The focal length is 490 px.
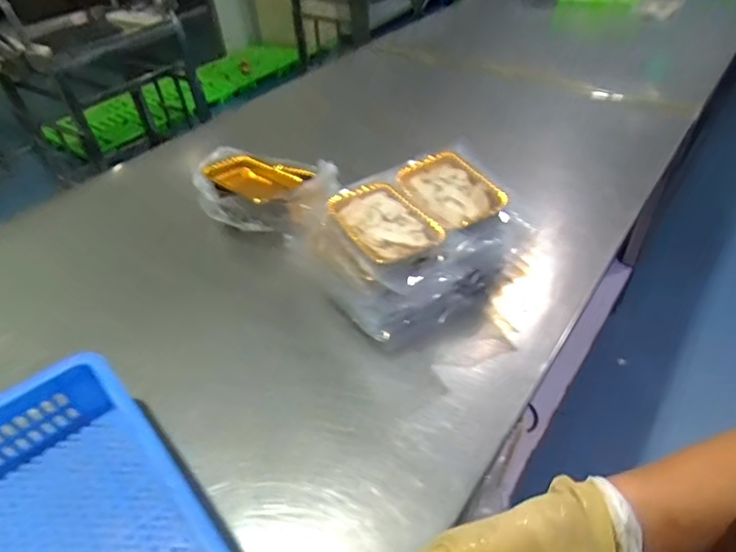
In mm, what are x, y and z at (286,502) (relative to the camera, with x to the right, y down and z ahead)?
(-95, 267, 583)

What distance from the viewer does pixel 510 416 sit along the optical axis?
66.3 cm

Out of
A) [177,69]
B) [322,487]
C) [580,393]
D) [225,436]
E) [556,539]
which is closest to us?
[556,539]

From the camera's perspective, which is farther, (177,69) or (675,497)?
(177,69)

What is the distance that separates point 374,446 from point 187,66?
2304 millimetres

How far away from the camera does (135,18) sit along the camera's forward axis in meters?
2.372

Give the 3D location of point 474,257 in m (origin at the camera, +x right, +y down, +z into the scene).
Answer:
(0.160, -0.028, 0.745)

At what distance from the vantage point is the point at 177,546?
547 millimetres

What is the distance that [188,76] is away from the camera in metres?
2.393

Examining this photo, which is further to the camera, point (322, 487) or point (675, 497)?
point (322, 487)

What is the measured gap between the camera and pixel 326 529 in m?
0.557

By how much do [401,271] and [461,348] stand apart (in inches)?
5.81

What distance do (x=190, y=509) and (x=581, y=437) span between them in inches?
65.50

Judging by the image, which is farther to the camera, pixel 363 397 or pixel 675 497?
pixel 363 397

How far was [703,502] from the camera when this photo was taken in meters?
0.323

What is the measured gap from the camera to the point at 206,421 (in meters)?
0.685

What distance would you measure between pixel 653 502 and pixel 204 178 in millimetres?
867

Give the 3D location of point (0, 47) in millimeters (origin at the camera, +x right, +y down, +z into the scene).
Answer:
(-1543, -959, 2078)

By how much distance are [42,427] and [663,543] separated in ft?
2.292

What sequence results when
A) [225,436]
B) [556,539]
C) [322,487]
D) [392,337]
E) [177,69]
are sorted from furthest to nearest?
[177,69] → [392,337] → [225,436] → [322,487] → [556,539]

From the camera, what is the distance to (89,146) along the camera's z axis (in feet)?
6.911

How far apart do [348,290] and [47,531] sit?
1.537ft

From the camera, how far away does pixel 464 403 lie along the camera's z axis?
674 mm
